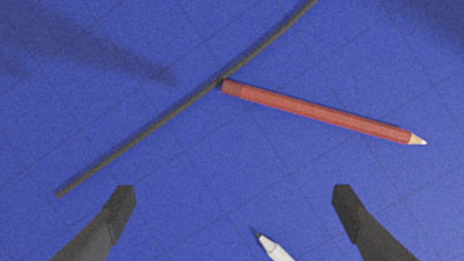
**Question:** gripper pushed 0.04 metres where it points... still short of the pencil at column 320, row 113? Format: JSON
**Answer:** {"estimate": true}

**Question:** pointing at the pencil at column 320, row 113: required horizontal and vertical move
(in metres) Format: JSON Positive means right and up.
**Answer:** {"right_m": 0.059, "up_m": 0.008}

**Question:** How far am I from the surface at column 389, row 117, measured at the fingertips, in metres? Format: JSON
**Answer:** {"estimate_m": 0.136}

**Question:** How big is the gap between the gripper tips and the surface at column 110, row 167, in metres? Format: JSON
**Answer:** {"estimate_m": 0.135}

